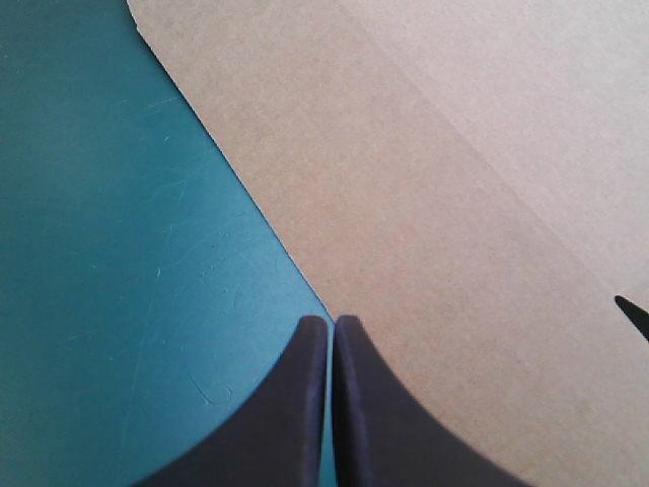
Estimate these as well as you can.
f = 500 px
Q1. How far does the teal-green cover seen at (123, 255) lie from the point of view of this shot?
A1. Around 0.245 m.

Q2. How far is pixel (163, 233) located from the teal-green cover seen at (123, 255)?
A2. Just about 0.021 m.

Q3. Pixel (227, 317) and pixel (72, 150): distance?
A3. I'd say 0.126 m.

Q4. Which one is closer to the lens, pixel (475, 396) or pixel (43, 108), in this image?
A4. Pixel (475, 396).

Q5. Camera distance of pixel (227, 317)?
A5. Around 0.231 m.

Q6. Depth estimate for pixel (155, 275), please.
A6. 0.240 m.

Q7. Pixel (267, 389) is how far from the camera?
A7. I'd say 0.085 m.

Q8. Estimate the camera's range to pixel (72, 150).
A8. 0.268 m or so.

